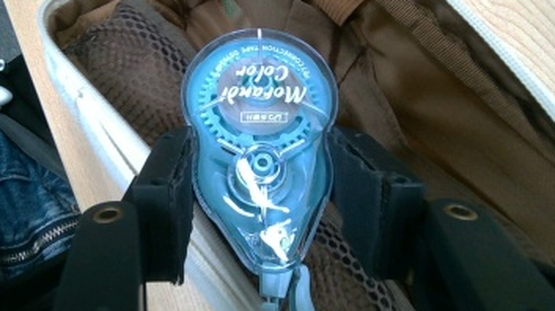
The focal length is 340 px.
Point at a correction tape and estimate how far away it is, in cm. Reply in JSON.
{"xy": [258, 88], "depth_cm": 9.7}
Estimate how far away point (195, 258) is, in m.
0.092
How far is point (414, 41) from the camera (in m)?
0.110
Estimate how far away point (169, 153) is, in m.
0.084
